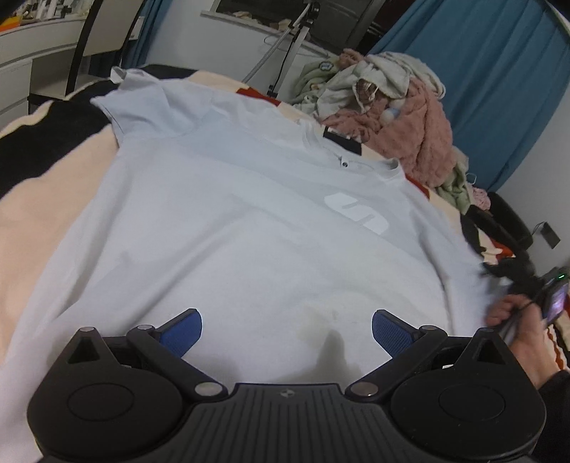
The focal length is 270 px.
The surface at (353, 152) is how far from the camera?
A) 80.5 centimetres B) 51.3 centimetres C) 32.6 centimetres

B)

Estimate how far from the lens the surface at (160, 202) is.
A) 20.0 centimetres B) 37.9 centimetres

A)

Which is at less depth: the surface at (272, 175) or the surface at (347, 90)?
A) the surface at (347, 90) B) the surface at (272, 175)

B)

